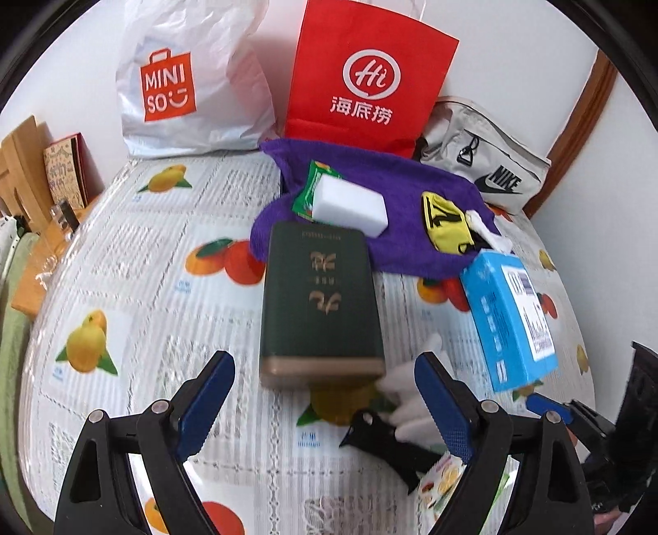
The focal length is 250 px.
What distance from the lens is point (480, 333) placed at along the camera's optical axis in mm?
249

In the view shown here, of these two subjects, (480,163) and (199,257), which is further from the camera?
(480,163)

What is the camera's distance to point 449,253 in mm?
257

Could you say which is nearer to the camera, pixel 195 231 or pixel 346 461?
pixel 346 461

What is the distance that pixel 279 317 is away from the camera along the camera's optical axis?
0.151 meters

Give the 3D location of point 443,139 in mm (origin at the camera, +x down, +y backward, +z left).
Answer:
(-270, -372, -218)

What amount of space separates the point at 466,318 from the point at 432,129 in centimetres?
34.6

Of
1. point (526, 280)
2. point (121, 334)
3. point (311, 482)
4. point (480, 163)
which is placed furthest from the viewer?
point (480, 163)

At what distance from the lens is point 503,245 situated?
0.301 meters

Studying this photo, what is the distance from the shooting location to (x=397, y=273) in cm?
26.4

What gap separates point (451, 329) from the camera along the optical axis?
0.251 metres

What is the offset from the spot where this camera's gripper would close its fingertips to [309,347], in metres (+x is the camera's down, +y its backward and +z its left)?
(0.001, -0.014, 0.008)

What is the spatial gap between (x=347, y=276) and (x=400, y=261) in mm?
97

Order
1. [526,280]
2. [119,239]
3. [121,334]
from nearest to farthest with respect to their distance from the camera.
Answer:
[121,334]
[119,239]
[526,280]

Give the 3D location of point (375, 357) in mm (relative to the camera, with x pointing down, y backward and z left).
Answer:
(44, -150, -31)

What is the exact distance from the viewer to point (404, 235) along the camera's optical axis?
30.3cm

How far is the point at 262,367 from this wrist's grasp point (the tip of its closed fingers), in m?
0.038

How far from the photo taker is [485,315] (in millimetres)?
242

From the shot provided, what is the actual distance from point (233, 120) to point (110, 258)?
239 mm

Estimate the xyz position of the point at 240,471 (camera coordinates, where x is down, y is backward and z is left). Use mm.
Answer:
(135, -141, 61)

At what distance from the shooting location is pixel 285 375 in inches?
5.40

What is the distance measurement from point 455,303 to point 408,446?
17.6cm

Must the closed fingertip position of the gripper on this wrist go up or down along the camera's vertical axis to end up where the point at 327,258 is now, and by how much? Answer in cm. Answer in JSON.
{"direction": "up", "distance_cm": 5.5}

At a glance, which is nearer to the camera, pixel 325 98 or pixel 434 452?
pixel 434 452

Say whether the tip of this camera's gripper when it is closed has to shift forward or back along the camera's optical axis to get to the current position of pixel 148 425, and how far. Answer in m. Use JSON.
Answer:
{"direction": "back", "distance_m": 0.075}

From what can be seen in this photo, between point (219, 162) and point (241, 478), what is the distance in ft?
1.245

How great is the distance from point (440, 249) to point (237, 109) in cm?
32.8
